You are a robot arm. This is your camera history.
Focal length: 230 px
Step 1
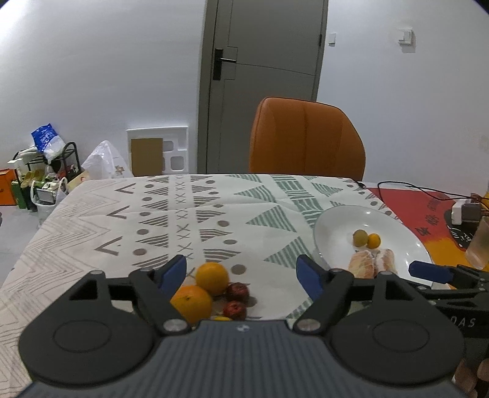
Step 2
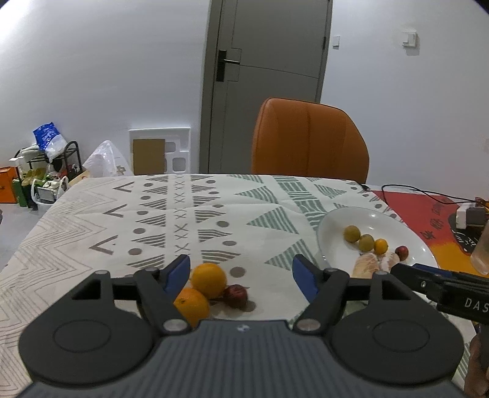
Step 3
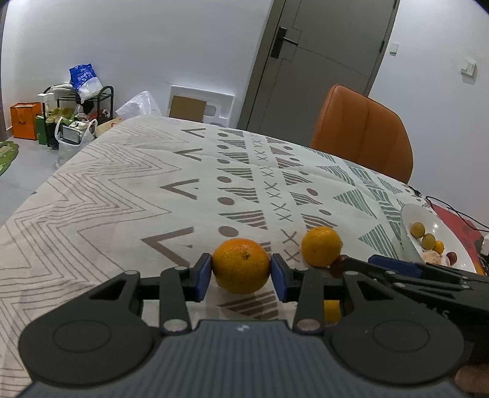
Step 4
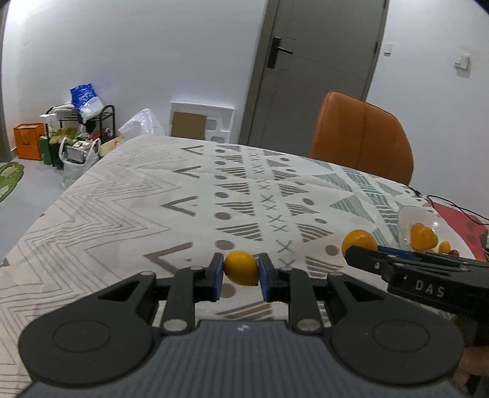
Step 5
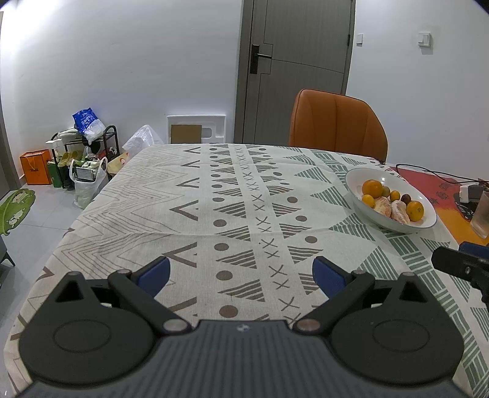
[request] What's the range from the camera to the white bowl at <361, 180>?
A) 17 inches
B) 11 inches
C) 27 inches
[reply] A
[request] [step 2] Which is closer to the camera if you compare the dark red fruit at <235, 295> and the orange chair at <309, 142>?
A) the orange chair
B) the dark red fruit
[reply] B
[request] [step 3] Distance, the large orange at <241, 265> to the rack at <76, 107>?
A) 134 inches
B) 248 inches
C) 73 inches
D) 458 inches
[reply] C
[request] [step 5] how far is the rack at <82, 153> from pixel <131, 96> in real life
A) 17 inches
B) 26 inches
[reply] B
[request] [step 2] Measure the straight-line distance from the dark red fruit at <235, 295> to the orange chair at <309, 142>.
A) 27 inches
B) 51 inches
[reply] A
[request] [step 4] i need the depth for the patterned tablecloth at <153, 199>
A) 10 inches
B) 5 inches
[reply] A
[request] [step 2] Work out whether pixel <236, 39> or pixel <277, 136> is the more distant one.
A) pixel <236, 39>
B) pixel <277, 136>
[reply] A
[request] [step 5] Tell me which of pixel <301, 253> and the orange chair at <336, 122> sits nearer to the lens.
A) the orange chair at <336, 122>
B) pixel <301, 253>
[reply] B
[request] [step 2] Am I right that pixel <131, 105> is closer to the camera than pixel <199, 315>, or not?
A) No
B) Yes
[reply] A
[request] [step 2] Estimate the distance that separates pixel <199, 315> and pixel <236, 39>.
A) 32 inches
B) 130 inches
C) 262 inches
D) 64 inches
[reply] D
